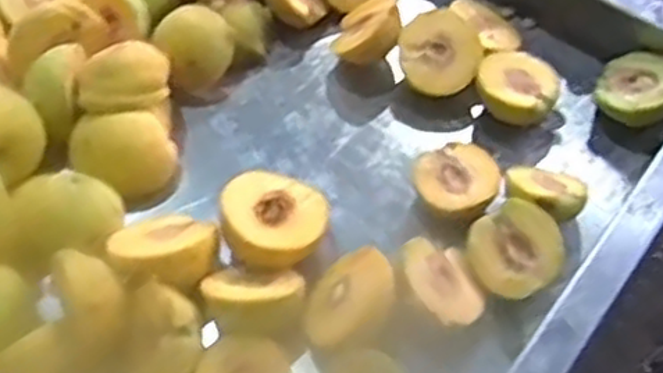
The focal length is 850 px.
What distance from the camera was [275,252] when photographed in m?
0.502

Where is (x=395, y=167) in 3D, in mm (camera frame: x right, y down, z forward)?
(44, -13, 584)

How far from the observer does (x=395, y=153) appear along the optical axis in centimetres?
59.2

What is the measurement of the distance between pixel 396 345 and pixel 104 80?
0.259 meters

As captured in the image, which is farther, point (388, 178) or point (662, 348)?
point (662, 348)

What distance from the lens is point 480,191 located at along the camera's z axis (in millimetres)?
544

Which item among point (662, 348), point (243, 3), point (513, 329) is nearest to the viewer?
point (513, 329)

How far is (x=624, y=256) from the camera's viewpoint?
1.606 feet

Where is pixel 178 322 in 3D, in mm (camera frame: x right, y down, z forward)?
(-82, 73, 472)

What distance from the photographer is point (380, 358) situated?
0.479 m

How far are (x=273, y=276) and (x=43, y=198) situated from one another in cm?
14.0

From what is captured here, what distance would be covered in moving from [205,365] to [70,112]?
0.662 feet

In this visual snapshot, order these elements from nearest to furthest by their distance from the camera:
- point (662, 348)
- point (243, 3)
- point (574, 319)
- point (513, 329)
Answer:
point (574, 319) → point (513, 329) → point (243, 3) → point (662, 348)

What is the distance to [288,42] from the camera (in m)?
0.661

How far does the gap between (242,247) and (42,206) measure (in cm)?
11.7

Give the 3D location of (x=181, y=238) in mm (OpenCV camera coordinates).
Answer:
(-87, 30, 505)

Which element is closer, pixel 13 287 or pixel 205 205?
pixel 13 287

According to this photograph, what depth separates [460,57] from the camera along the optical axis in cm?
60.1

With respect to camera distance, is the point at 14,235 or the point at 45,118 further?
the point at 45,118

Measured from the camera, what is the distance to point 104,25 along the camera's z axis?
0.615 m

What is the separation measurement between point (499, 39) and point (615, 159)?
122mm

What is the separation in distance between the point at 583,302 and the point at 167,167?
0.281 m

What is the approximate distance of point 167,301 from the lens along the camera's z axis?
1.572 feet
